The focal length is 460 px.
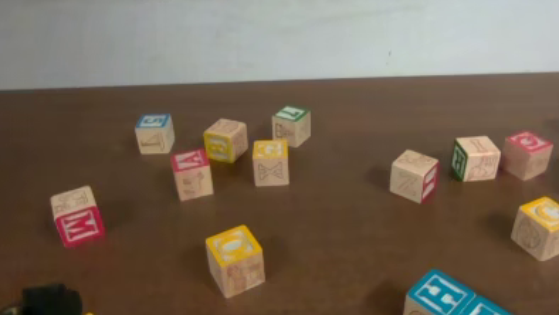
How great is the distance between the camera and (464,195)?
397mm

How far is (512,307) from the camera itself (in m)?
0.296

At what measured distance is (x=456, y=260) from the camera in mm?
334

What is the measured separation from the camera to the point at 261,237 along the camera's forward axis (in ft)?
1.200

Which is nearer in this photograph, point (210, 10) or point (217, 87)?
point (210, 10)

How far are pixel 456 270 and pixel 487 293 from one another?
2.6 centimetres

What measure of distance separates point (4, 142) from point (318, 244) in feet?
1.243

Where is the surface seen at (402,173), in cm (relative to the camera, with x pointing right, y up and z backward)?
(10.5, -1.4, -38.8)

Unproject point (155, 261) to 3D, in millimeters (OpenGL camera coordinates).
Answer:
(-91, -77, -350)

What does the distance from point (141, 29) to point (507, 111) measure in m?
0.463

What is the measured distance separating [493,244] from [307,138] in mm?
217

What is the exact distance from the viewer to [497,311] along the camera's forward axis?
258 millimetres

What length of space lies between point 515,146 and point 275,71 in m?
0.327

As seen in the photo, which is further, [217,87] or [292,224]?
[217,87]

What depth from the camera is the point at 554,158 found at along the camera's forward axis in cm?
44.0

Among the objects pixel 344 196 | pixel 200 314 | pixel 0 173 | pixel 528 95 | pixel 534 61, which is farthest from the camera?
pixel 534 61

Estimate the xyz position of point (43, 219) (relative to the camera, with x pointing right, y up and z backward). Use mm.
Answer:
(-199, -52, -402)

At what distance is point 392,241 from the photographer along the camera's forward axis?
355mm

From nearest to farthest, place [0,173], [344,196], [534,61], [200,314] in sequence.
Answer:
1. [200,314]
2. [344,196]
3. [0,173]
4. [534,61]

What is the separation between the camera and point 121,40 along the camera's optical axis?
604mm

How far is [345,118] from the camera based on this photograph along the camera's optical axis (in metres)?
0.529

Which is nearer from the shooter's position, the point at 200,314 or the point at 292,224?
the point at 200,314

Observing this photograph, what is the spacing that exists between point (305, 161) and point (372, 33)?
23.6 cm
